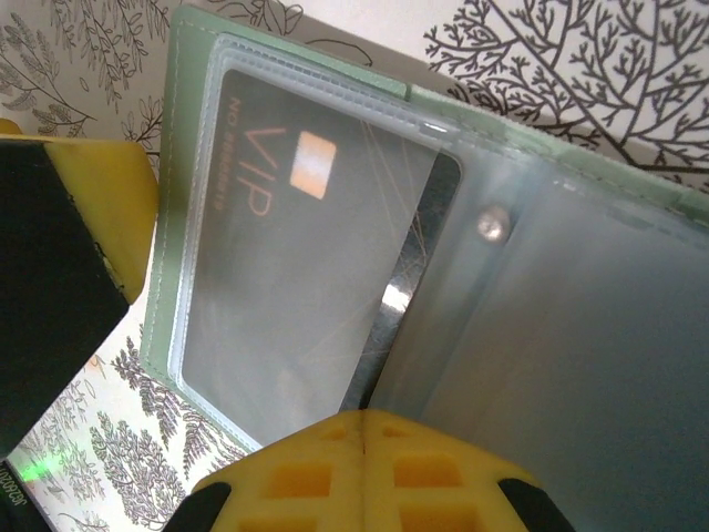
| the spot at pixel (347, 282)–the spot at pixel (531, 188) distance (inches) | 1.5 |
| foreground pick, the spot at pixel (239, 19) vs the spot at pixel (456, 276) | spot at pixel (456, 276) |
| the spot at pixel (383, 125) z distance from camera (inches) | 3.0 |
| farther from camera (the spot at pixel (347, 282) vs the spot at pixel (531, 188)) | spot at pixel (347, 282) |
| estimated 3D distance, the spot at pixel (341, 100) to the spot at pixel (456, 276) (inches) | 1.5 |
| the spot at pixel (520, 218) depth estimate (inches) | 2.7 |
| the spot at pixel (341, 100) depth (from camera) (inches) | 3.1 |
